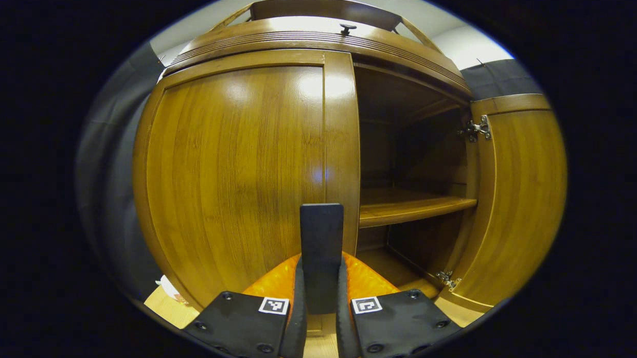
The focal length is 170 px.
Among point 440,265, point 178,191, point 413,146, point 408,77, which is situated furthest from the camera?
point 413,146

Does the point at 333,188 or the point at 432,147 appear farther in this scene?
the point at 432,147

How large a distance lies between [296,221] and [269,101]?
125 mm

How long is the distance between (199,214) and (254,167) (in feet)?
0.262

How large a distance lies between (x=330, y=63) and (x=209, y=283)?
319mm

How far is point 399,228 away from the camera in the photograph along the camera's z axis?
49.2 centimetres

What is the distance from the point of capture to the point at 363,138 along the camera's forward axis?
47.5 centimetres

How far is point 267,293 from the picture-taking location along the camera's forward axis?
7.4 cm

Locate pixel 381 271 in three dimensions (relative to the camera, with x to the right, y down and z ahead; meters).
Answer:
(0.196, 0.331, 0.413)

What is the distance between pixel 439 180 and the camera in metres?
0.303

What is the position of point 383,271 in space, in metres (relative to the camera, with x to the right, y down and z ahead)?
(0.205, 0.330, 0.413)

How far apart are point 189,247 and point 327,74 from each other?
25.3 centimetres

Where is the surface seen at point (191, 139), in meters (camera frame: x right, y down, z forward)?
(-0.124, -0.045, 0.122)

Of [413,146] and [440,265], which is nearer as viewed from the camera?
[440,265]

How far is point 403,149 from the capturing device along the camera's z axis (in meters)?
0.440

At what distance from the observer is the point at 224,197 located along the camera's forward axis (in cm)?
12.9

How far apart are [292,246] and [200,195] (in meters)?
0.102

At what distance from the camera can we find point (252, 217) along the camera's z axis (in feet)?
0.434

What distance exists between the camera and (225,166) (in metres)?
0.128

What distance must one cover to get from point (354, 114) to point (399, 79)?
0.129m

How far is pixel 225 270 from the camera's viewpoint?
0.131 meters

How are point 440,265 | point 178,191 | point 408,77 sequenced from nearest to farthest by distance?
point 178,191 → point 408,77 → point 440,265

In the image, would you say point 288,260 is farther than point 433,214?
No
